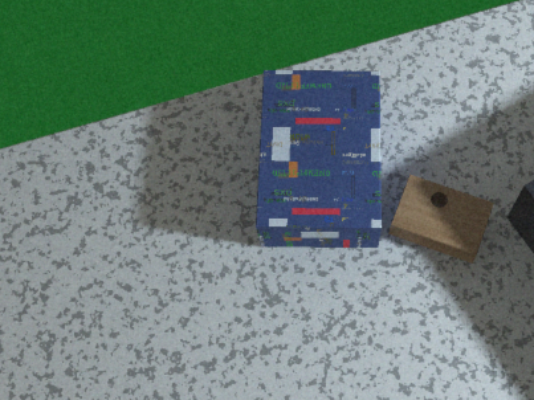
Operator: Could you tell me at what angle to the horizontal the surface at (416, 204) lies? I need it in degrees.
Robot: 0
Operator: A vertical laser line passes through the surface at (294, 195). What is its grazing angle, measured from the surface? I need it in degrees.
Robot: 90
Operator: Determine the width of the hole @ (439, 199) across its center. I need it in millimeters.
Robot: 12
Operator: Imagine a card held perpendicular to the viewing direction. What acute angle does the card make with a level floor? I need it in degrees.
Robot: 23
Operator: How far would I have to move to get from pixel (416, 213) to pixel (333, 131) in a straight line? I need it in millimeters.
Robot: 82
